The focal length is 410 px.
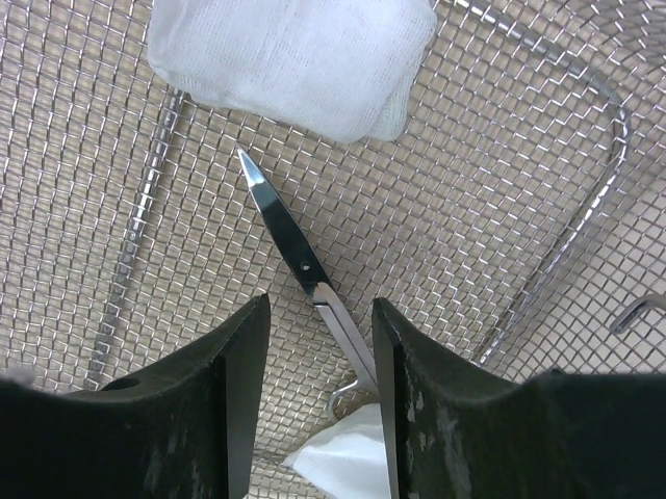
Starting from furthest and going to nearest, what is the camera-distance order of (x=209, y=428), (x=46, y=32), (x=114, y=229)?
(x=114, y=229), (x=46, y=32), (x=209, y=428)

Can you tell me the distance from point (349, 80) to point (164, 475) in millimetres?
109

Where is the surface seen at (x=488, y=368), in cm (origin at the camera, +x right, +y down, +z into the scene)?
(7.0, 5.3, 18.6)

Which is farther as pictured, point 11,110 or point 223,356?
point 11,110

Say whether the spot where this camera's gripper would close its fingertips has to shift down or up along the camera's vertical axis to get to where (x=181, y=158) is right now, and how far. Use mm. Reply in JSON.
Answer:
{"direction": "up", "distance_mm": 51}

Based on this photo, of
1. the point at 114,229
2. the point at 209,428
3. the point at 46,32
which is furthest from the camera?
the point at 114,229

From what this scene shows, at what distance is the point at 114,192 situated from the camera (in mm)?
141

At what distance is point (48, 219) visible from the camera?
143 millimetres

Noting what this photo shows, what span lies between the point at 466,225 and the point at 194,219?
0.102 metres

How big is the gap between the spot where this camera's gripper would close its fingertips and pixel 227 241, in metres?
0.042

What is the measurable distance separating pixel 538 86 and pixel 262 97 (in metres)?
0.092

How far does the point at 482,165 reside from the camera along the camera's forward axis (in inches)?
5.77

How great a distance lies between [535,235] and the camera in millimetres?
160

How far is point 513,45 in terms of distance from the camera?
0.130 metres

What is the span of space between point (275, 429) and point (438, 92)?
163 mm

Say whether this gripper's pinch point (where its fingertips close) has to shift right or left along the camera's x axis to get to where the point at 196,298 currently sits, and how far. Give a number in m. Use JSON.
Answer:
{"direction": "left", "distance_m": 0.050}

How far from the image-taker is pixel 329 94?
12.4 cm

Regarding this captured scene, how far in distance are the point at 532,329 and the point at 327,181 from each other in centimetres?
10.8

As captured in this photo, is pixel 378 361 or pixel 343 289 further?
pixel 343 289

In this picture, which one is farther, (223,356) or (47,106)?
(47,106)

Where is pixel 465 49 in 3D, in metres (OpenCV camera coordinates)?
(0.041, -0.065, 0.129)

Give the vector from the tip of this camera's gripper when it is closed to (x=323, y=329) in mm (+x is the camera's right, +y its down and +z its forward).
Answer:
(0, 13, 23)

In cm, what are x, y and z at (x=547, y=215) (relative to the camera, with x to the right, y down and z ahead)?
(8.2, -1.4, 15.7)

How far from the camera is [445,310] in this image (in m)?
0.172

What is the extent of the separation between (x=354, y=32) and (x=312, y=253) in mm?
73

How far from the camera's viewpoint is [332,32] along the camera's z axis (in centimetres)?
11.7

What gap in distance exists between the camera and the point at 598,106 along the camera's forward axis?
14.1cm
